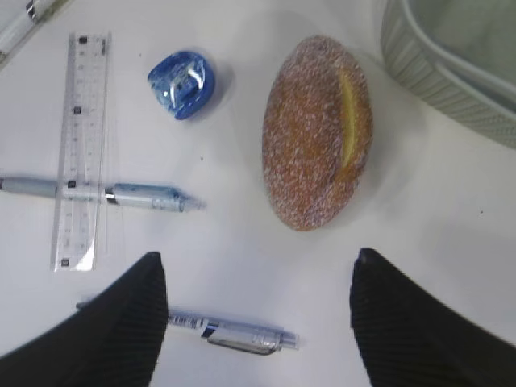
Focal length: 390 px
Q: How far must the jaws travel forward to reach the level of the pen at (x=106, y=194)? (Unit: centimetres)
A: Approximately 14.2 cm
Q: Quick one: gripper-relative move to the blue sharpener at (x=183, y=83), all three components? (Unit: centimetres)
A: 4.3 cm left, 2.3 cm up, 16.0 cm forward
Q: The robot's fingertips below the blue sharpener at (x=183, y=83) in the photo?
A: Yes
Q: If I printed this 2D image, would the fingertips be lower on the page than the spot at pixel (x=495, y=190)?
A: Yes
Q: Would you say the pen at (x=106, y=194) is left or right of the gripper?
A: Left
